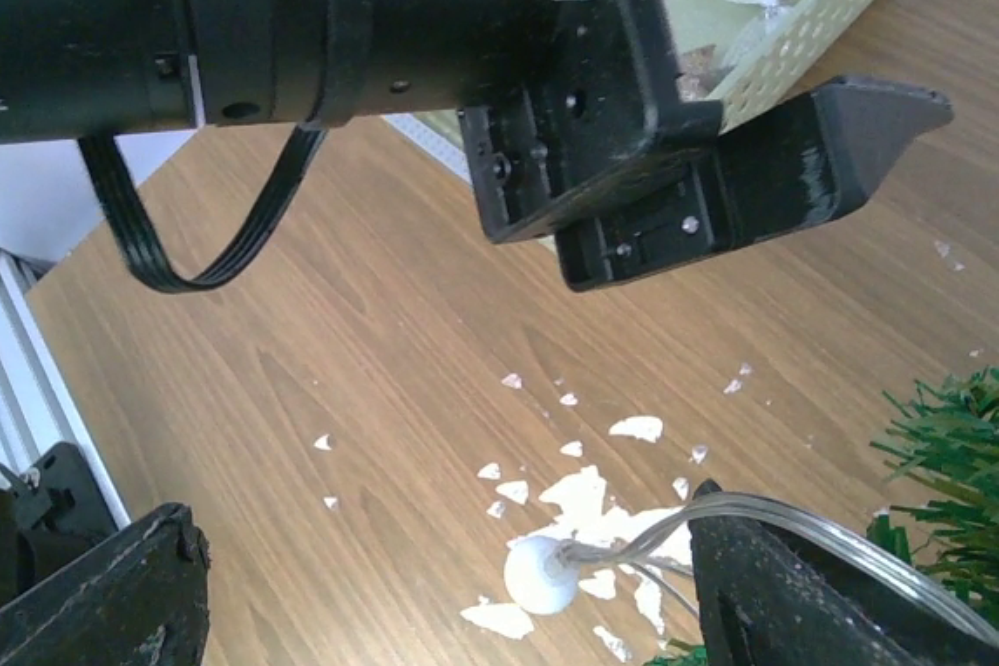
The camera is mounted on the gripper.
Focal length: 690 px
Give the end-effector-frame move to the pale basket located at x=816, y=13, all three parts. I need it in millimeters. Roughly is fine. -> 192mm to the right, 52mm up, 307mm forward
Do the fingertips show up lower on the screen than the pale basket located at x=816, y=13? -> yes
